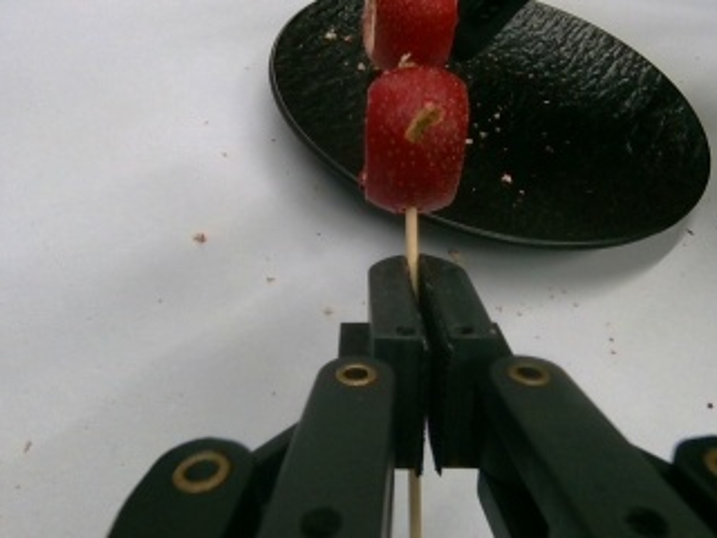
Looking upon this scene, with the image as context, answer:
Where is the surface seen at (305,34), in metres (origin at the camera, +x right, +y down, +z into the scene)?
(-0.026, -0.116, 0.240)

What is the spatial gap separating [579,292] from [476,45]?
0.351 feet

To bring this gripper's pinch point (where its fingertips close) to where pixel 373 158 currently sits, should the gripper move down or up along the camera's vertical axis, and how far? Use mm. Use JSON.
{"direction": "up", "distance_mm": 30}

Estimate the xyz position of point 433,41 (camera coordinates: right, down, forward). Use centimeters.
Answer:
(1.5, -4.7, 10.0)

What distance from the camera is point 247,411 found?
0.145 meters

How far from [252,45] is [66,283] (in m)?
0.168

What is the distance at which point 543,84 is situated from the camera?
26.2cm

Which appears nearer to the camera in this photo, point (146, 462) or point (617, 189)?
point (146, 462)

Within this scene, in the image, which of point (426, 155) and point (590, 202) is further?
point (590, 202)

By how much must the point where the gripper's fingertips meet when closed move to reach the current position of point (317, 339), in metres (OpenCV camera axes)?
(-0.024, 0.016, 0.048)

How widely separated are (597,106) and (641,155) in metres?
0.042

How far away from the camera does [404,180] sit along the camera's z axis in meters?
0.096

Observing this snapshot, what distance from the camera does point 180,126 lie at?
8.61 inches

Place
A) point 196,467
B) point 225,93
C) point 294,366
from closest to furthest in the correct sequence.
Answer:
point 196,467 → point 294,366 → point 225,93

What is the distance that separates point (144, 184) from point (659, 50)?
0.339m

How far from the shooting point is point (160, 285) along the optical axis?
16.7 centimetres

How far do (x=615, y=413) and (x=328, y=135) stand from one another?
5.69 inches

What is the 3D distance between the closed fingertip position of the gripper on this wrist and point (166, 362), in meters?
0.082

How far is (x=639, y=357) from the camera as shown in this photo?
0.173m

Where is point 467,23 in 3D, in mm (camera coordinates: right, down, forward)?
(42, -95, 188)

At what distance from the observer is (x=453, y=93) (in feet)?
0.295

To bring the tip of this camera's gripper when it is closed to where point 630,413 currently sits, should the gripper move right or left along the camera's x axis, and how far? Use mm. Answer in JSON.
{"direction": "right", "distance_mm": 79}

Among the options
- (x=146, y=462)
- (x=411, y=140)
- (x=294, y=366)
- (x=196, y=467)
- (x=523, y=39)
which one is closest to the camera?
(x=196, y=467)

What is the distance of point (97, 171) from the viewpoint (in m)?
0.196

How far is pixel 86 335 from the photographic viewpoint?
0.153 m

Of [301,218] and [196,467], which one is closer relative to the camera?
[196,467]

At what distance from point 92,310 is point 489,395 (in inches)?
5.43
